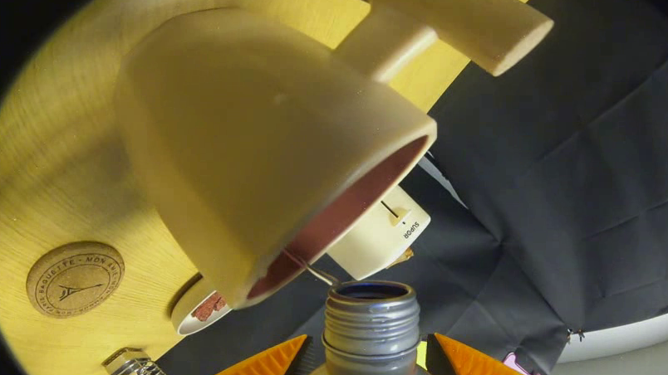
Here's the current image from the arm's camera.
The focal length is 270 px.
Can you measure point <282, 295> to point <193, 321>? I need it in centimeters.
34

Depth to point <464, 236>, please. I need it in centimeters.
95

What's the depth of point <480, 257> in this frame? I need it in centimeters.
92

